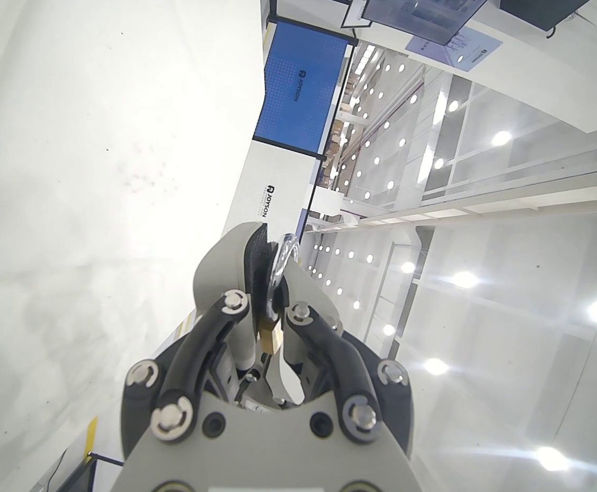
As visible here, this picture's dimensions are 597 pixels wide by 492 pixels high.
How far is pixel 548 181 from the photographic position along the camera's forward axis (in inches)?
211.06

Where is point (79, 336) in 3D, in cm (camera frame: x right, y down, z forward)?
(-18.5, 7.7, 19.0)

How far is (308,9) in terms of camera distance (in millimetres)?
2876

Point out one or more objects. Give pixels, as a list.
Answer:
- lock (269,337)

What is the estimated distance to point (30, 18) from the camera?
0.268 ft

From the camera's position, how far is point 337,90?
3124mm

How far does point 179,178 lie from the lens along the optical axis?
0.283 meters

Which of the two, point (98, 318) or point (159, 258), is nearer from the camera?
point (98, 318)

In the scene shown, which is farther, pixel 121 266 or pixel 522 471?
pixel 522 471

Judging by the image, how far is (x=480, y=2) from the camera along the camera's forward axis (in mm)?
1788

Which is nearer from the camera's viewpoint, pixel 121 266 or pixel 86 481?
pixel 121 266

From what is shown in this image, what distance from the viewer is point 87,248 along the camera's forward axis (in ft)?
0.551

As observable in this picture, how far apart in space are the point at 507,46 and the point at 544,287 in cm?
547.5

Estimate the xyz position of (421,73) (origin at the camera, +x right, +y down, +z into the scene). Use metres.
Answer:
(3.814, -5.343, 7.989)

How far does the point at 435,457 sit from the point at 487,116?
9.202m

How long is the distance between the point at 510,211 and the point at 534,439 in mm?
5275

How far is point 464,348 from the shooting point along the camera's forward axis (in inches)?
274.66

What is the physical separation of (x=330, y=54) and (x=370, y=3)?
113.1 cm
